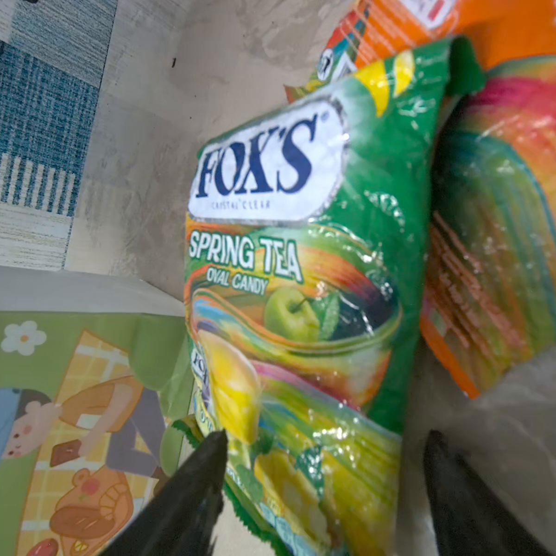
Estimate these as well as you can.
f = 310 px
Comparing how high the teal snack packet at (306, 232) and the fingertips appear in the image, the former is higher.
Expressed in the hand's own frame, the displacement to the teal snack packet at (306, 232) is 0.6 cm to the left, 5.8 cm up and 2.1 cm forward.
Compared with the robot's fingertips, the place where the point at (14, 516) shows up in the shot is lower.
